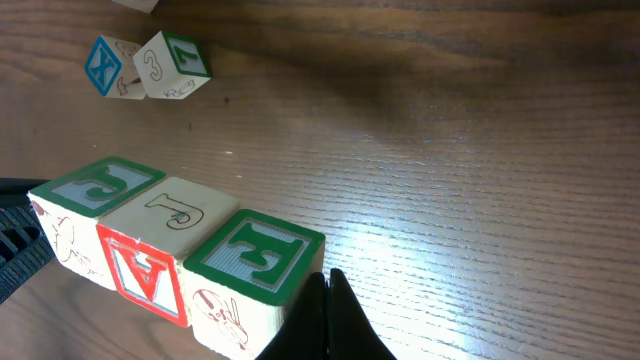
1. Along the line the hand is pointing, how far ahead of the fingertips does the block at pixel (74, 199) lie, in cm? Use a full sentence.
The fingertips would draw even with the block at pixel (74, 199) after a forward move of 1.3cm.
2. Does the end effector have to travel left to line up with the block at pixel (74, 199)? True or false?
true
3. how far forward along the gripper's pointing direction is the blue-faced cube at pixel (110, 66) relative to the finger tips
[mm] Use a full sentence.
The forward offset of the blue-faced cube at pixel (110, 66) from the gripper's fingertips along the tool axis is 151mm.
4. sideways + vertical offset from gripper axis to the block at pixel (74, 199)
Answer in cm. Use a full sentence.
The in-plane displacement from the gripper axis to the block at pixel (74, 199) amounts to 7.2cm left and 2.5cm up.
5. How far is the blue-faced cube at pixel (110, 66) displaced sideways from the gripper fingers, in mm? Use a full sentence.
The lateral move that lines the hand up with the blue-faced cube at pixel (110, 66) is 137mm left.
